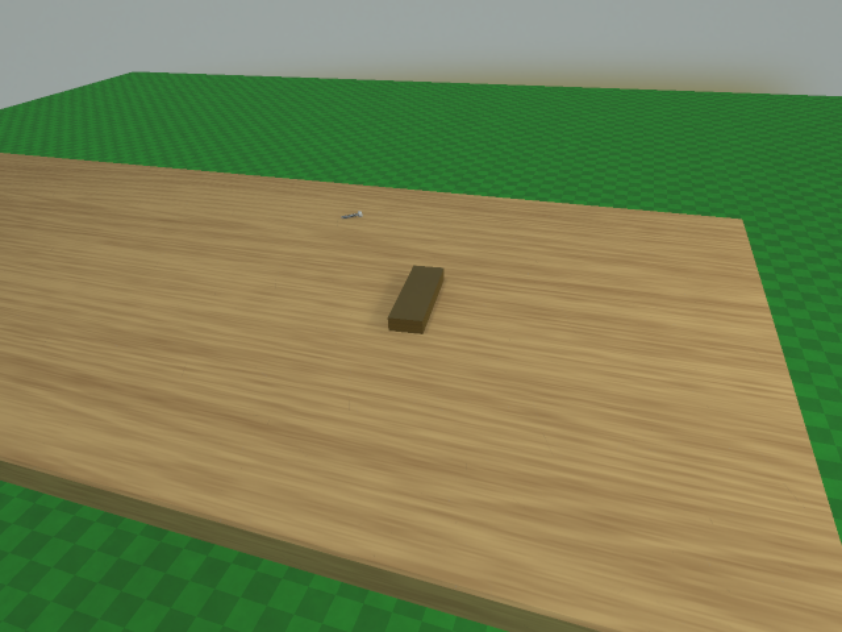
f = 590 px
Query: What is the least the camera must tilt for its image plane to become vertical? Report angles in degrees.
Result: 33 deg.
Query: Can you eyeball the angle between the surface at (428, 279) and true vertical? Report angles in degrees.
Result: 90 deg.
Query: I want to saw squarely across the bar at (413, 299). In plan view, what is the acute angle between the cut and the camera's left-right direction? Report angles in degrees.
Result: 14 deg.
